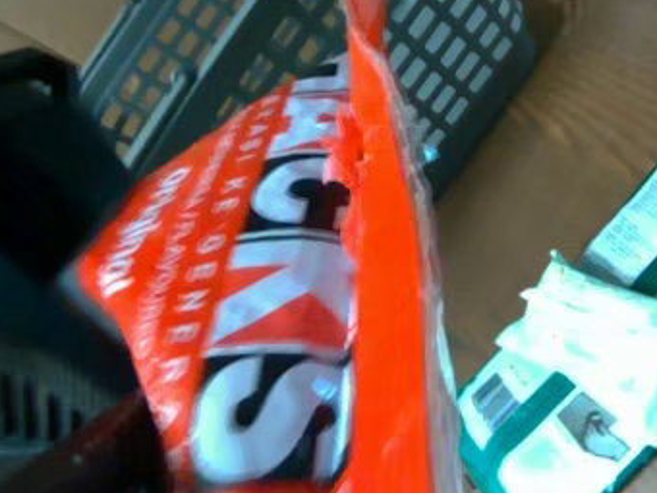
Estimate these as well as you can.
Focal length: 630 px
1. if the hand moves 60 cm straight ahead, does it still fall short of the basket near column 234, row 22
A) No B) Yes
A
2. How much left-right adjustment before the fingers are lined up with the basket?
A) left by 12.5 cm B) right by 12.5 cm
A
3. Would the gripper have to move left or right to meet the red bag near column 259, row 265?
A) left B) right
A
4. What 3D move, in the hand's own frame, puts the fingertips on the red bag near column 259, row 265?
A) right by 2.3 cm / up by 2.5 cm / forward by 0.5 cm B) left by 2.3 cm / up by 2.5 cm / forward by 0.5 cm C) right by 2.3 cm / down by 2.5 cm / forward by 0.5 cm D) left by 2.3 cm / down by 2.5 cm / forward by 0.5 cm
B
